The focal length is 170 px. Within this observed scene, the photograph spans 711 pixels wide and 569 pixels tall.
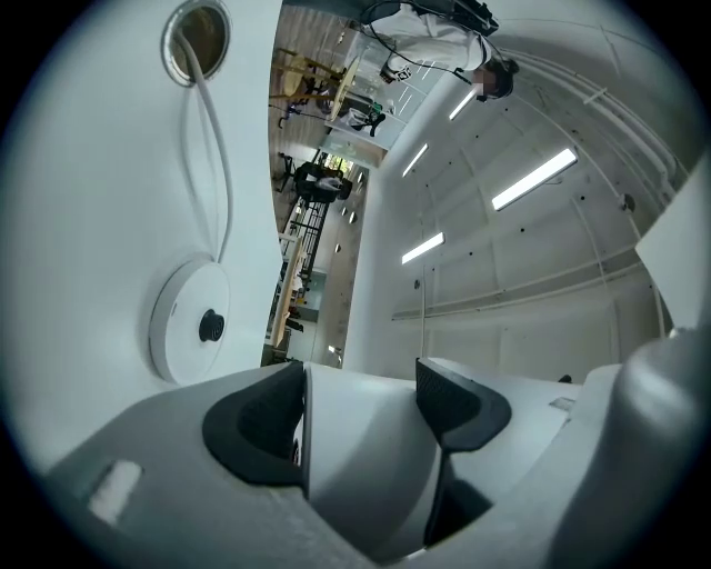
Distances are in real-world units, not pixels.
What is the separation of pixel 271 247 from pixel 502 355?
2622 millimetres

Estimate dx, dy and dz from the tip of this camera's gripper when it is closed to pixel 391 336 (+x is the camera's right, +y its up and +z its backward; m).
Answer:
(0.887, -1.352, -4.033)

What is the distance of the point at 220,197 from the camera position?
13.1 centimetres

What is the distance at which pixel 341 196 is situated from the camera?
2244mm

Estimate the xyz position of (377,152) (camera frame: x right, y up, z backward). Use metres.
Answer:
(0.771, 4.884, -5.408)

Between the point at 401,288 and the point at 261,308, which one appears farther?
the point at 401,288

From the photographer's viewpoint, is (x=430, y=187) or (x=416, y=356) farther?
(x=430, y=187)

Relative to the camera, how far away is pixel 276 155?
1.767 metres

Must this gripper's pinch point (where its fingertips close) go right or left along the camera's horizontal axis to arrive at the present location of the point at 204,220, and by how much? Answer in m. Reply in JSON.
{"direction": "left", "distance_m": 0.149}

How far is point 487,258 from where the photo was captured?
7.557 ft

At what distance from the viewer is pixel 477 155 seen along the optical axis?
2.725 metres

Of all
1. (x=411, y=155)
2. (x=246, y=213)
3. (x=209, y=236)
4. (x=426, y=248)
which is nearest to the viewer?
(x=209, y=236)

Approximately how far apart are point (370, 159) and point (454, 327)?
6.213 metres

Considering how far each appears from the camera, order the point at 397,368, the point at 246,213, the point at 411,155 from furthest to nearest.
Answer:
the point at 411,155, the point at 397,368, the point at 246,213

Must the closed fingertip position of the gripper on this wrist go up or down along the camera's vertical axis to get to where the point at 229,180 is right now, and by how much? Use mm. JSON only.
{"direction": "up", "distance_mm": 159}

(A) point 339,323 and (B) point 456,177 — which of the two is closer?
(B) point 456,177

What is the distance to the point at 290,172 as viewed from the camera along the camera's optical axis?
227.2 centimetres

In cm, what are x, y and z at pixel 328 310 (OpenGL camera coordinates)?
(-115.5, -117.8, -667.9)

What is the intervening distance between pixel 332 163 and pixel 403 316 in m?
6.505

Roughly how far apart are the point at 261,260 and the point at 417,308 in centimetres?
352.5

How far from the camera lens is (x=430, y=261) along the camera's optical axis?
368.6cm

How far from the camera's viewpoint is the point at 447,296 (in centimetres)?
294.9

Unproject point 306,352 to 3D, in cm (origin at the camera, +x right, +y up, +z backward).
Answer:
(-228.1, -321.2, -704.1)

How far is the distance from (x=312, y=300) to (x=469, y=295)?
6454 mm

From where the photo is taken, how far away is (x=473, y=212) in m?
2.722

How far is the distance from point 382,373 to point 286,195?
4.667 m

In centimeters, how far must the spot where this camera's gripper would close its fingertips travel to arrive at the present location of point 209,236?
18.7
